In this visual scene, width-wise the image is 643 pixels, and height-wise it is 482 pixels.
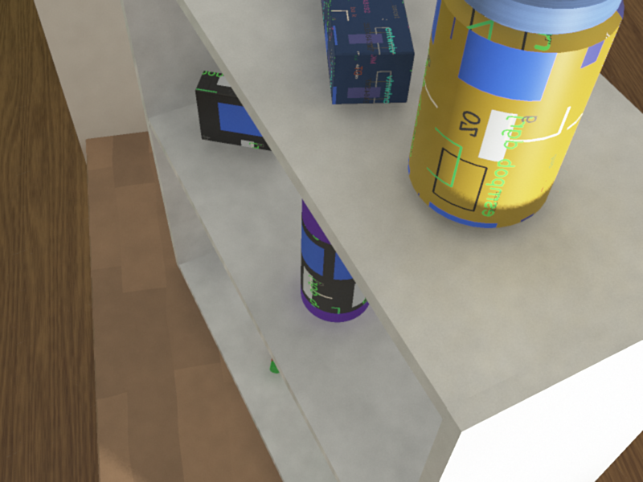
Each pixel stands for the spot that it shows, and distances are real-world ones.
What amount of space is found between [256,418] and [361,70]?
1.912 ft

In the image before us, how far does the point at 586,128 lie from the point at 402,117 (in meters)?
0.105

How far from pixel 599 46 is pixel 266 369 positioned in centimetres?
70.9

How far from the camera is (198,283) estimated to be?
1.019 m

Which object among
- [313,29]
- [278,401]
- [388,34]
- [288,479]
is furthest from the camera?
[278,401]

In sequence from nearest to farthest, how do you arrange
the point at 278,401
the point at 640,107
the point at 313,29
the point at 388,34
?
the point at 388,34, the point at 313,29, the point at 278,401, the point at 640,107

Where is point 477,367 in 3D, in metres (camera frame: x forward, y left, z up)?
(0.345, -0.070, -0.057)

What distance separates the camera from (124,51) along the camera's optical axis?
1.068 meters

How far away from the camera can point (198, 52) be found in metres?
0.781

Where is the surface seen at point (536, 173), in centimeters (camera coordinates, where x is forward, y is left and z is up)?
(35.6, -10.0, 3.1)

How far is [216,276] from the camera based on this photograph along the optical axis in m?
1.026

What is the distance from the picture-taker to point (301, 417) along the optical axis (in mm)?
911

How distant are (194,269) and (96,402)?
0.214 meters

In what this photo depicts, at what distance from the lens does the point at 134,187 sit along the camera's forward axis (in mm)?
1129

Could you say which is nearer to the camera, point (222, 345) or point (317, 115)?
point (317, 115)

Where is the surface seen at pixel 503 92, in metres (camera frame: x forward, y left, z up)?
(0.314, -0.074, 0.061)

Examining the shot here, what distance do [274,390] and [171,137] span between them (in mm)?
333

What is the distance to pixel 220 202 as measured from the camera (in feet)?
2.460

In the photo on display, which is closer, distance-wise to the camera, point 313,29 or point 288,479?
point 313,29

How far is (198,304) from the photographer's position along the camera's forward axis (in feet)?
3.281

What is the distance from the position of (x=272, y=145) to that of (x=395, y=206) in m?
0.081

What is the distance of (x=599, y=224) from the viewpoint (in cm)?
39.6

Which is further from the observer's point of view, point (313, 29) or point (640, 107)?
point (640, 107)
